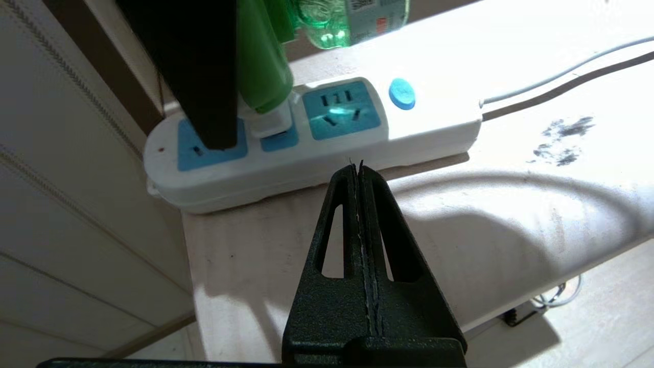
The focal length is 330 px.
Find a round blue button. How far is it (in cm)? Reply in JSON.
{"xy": [401, 94], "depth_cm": 19.5}
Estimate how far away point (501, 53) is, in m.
0.30
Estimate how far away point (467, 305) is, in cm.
18.7
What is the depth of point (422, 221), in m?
0.21
